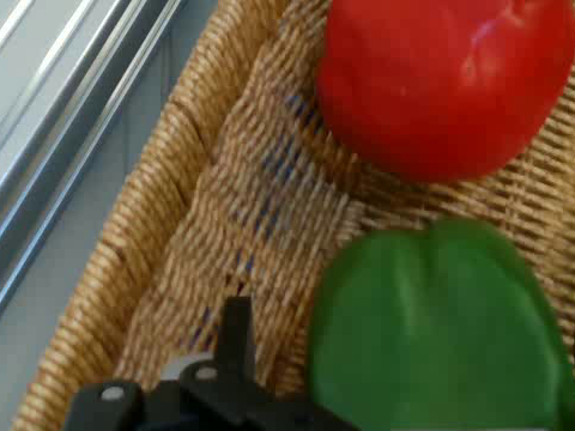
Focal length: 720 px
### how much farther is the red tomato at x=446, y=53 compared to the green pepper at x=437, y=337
2.7 cm.

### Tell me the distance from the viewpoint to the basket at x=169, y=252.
20.5 cm.

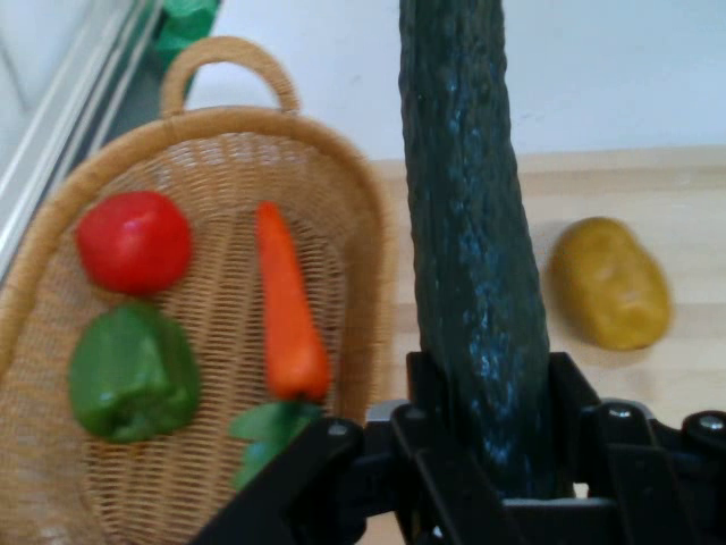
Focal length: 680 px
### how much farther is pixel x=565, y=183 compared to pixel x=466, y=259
36.7 cm.

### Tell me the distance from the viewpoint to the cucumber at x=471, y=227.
16.9 cm.

